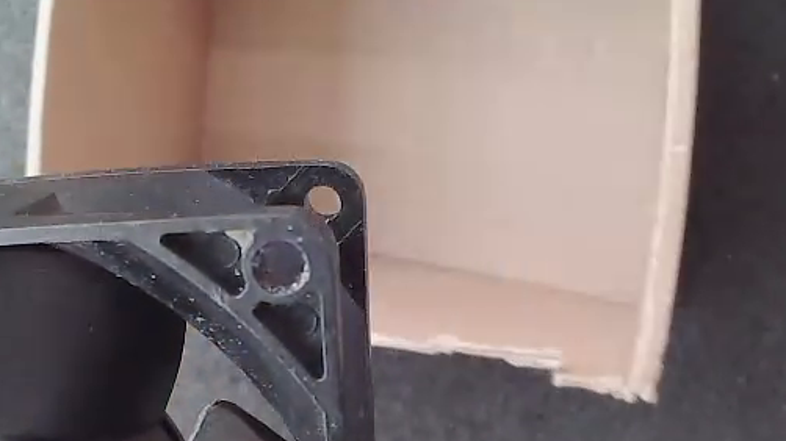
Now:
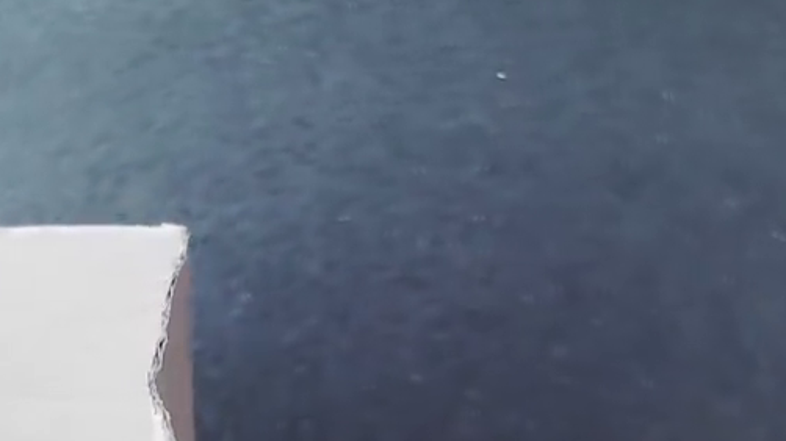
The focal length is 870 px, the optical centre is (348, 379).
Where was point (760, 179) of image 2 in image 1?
out of view
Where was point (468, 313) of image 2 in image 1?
out of view
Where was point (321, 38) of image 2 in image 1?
out of view
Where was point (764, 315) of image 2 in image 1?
out of view
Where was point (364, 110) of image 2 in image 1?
out of view
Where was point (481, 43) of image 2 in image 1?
out of view
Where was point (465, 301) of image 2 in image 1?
out of view
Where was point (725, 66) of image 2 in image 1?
out of view
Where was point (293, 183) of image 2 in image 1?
out of view
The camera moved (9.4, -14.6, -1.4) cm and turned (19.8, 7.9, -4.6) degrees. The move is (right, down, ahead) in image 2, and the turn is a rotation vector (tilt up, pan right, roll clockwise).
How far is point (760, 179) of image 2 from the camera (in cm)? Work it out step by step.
Match in image 1: out of view, so can't triangulate
Depth by eye ≈ 26.0 cm
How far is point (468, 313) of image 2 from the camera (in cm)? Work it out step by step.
Match in image 1: out of view, so can't triangulate
Depth by eye ≈ 28.2 cm
